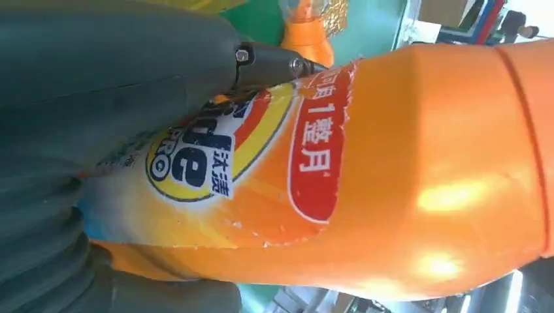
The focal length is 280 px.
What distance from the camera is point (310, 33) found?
0.335 meters

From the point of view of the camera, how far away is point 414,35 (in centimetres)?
93.3
